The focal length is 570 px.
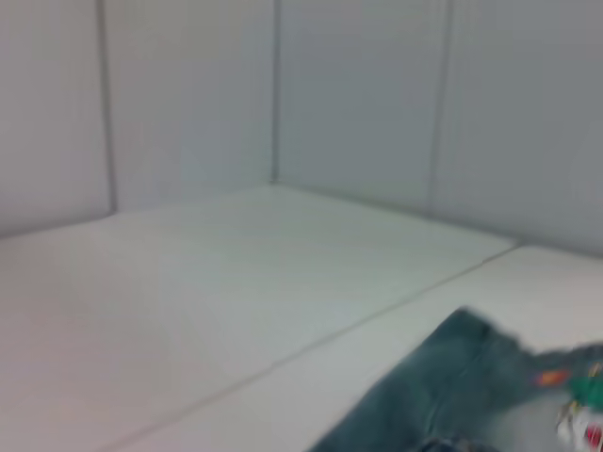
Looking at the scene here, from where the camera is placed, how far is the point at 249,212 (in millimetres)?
1077

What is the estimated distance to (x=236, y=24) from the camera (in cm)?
108.5

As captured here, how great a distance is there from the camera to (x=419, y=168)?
1042 millimetres

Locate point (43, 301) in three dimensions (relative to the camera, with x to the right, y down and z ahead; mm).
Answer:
(-294, 86, 679)

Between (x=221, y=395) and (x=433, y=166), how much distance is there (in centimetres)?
66.0

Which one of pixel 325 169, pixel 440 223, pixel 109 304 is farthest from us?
pixel 325 169

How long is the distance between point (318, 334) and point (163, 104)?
1.911ft

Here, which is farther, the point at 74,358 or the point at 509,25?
the point at 509,25

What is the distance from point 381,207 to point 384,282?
382 millimetres

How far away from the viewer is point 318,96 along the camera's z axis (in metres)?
1.15

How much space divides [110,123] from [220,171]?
0.26 metres

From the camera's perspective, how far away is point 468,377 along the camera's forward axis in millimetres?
521

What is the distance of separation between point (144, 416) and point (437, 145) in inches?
28.33

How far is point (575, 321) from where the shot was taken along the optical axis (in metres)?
0.65

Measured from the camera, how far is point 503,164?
3.075ft

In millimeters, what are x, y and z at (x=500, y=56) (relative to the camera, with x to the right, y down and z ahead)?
(319, -269, 901)

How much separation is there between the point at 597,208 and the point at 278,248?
47.8 cm

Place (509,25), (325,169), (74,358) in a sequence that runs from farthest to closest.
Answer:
1. (325,169)
2. (509,25)
3. (74,358)

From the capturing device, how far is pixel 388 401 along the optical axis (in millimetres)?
477

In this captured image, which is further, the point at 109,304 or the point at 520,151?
the point at 520,151

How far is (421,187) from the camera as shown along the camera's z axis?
104.8 cm

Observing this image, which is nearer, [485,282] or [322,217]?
[485,282]

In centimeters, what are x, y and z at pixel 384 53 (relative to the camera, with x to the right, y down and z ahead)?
(16.1, -31.6, 103.4)
